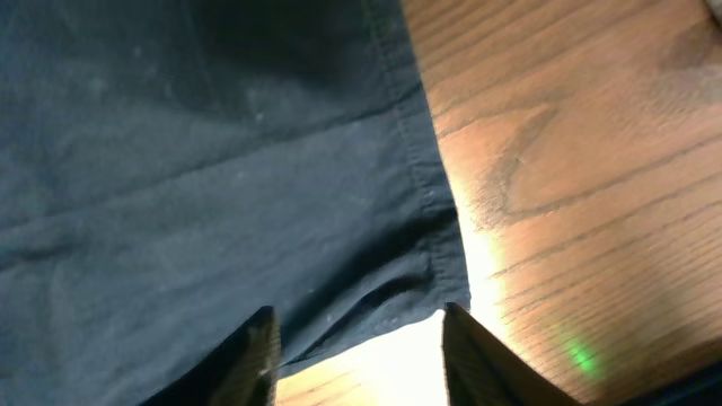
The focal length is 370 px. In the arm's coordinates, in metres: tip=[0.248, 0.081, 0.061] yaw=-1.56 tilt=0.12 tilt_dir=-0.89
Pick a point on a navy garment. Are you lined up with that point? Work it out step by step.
Navy garment: pixel (223, 186)
Going straight down, the gripper lands at: (342, 219)
Gap right in the picture ≈ -0.051 m
Gap up in the picture ≈ 0.017 m
Picture right, in the arm's axes = (cos(yaw), sin(yaw)) = (cos(-1.56), sin(-1.56)) = (0.011, -1.000)
Picture up, in the arm's axes = (-sin(yaw), cos(yaw)) = (1.000, 0.011)
Move = gap right * picture right + gap up * picture up = -0.051 * (0.011, -1.000) + 0.017 * (1.000, 0.011) = (0.016, 0.051) m
Target = tip + move = (0.248, 0.081) + (0.016, 0.051) = (0.264, 0.132) m
Distance to move = sqrt(0.016^2 + 0.051^2) = 0.053 m
Lined up (within 0.02 m)? 0.053 >= 0.02, so no
